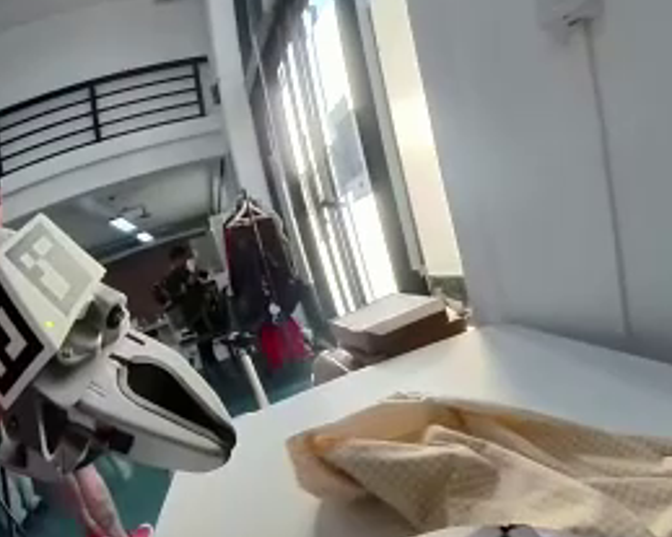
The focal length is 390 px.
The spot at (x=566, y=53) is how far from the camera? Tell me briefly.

About 45.9 centimetres from the camera.

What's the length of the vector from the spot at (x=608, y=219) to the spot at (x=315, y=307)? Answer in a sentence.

The distance is about 313.7 centimetres.

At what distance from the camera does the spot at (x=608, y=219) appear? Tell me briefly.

Depth: 44.7 centimetres.

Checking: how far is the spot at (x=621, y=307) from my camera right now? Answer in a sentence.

It's 44.8 centimetres away.

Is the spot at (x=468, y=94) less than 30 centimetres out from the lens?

nope

